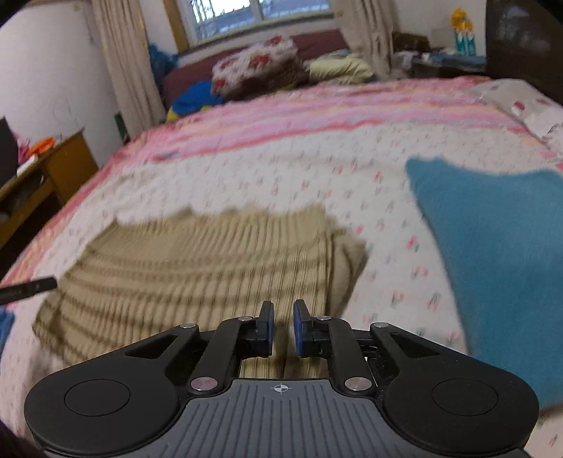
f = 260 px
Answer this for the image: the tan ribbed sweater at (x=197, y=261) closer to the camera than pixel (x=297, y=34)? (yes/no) Yes.
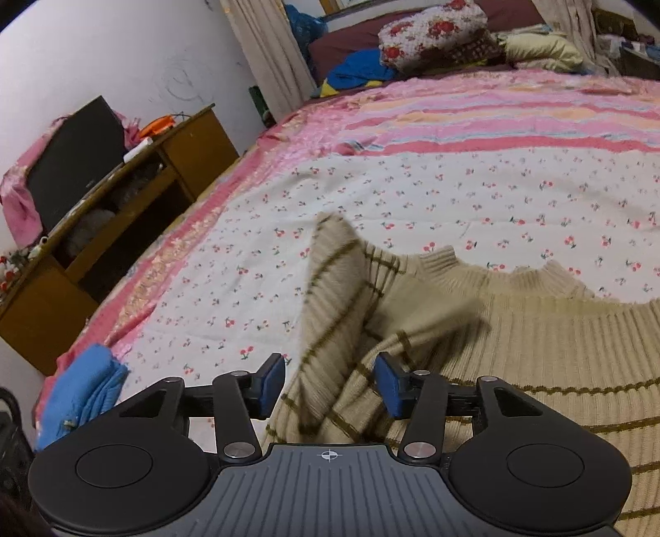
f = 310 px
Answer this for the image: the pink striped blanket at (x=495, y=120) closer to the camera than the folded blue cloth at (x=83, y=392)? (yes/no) No.
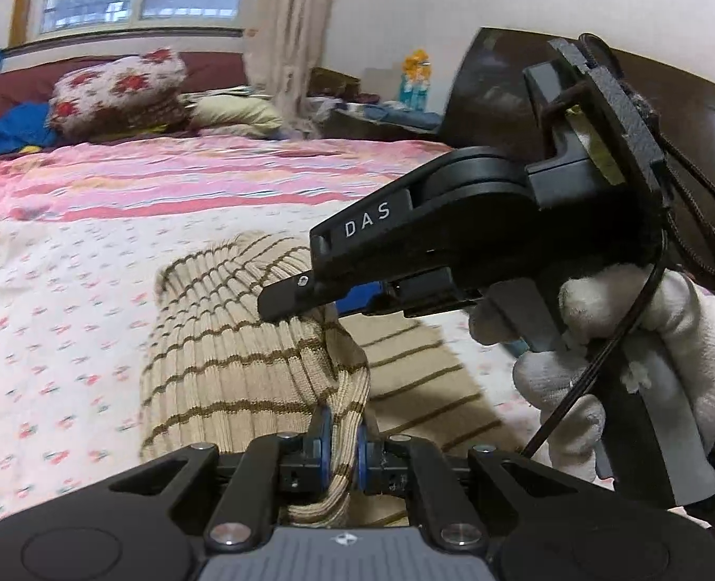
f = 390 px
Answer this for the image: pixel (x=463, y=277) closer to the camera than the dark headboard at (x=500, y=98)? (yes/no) Yes.
